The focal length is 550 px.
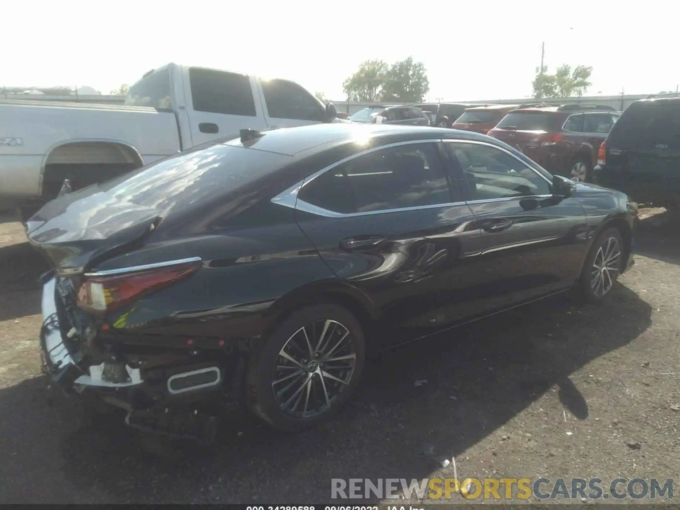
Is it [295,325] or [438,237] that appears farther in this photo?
[438,237]

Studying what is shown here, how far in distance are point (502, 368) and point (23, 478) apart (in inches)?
118

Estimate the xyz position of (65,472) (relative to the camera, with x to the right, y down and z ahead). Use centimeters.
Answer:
(-138, 109, 276)

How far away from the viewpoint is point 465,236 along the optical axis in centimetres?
374

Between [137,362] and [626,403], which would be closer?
[137,362]

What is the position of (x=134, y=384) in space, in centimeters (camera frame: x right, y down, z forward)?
(-95, 59, 253)

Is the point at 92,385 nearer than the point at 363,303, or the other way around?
the point at 92,385

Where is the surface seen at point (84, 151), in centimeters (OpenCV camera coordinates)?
(-268, -108, 578)

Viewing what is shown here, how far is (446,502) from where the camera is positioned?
2.66 metres

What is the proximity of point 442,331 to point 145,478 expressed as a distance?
6.90 feet

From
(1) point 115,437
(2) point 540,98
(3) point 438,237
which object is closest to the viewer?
(1) point 115,437

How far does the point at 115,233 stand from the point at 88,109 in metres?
3.60

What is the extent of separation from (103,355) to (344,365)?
1.33 m

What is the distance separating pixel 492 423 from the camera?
3287 millimetres

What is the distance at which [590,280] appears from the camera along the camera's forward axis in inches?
196

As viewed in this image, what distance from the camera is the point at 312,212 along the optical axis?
121 inches

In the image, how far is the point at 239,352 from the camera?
2754mm

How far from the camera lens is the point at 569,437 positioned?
10.4 feet

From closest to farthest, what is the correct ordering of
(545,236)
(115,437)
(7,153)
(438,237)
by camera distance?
1. (115,437)
2. (438,237)
3. (545,236)
4. (7,153)

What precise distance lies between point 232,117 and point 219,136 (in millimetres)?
319

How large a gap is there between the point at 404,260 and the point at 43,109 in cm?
405

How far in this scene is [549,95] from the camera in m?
64.0

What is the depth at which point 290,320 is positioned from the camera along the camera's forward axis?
289 centimetres
